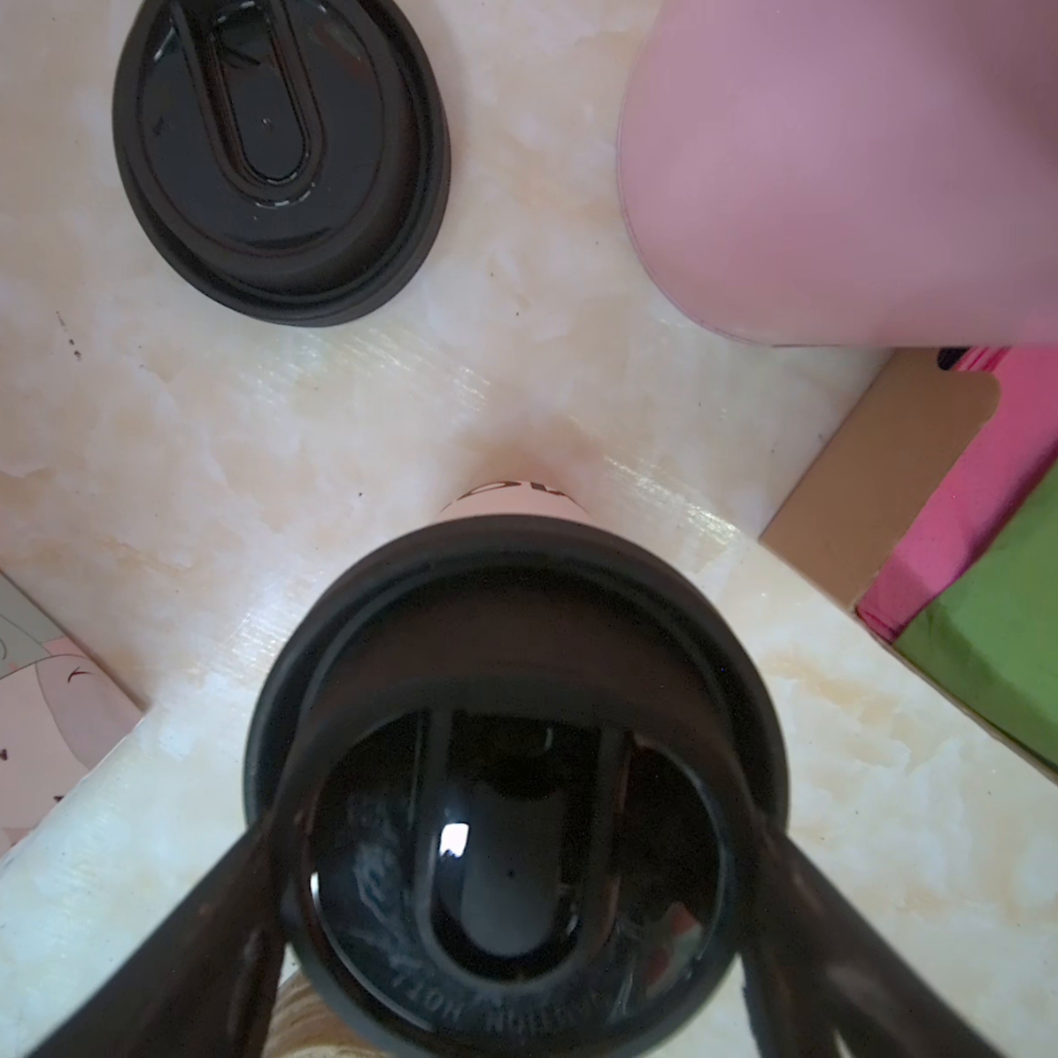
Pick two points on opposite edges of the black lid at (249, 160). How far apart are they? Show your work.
Physical size ≈ 8.4 cm
Edge pixels: (118, 160), (449, 160)
Size in pixels = 449 - 118 = 331 px
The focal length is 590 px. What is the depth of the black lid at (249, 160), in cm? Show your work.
Distance = focal length * physical size / size in pixels = 590 * 8.4 / 331 = 15.0 cm
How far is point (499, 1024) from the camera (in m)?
0.09
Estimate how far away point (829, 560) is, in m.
0.17
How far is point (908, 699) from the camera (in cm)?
21.6
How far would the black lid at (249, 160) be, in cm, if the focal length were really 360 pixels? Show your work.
Distance = focal length * physical size / size in pixels = 360 * 8.4 / 331 = 9.1 cm
